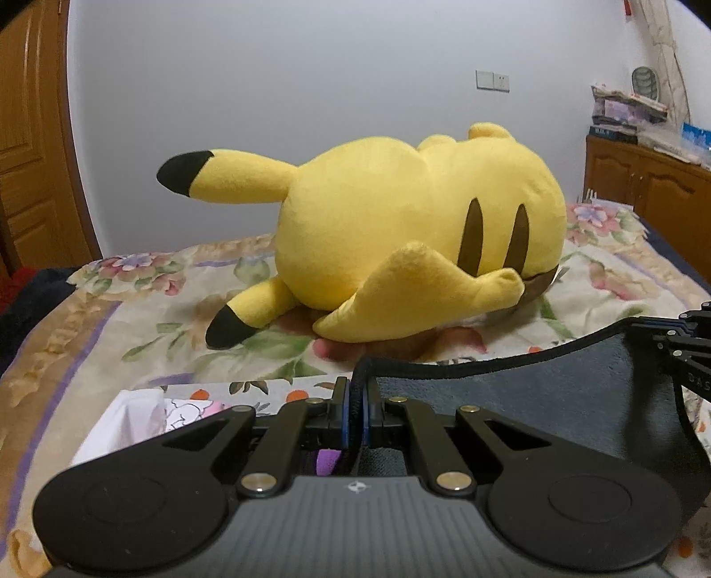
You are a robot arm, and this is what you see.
For this image, determine the depth of the yellow plush toy seen at 400,231. (Unit: centimeters) No need to be exact. Say it as you would aloud.

thirty-three centimetres

Depth to the dark grey towel seen at 533,400, please. (Unit: centimeters) No need to be exact. Say it as you would aloud.

eighteen centimetres

Depth to the bed seen at 89,338, please. (Unit: centimeters) No need to be exact. Say it as you would aloud.

thirty-eight centimetres

Figure out whether point 437,162 or point 434,68 is nearer the camera.

point 437,162

What is the depth value of point 154,324? (Unit: centimeters) No need to be exact. Say it as you would aloud.

forty-four centimetres

Work out how far point 455,206 is from the camera's viewpoint. (Unit: centimeters) No need to be exact. Say it as you would aloud.

thirty-five centimetres

Which is nearer to us in this shot, point 488,167 or point 418,119?

point 488,167

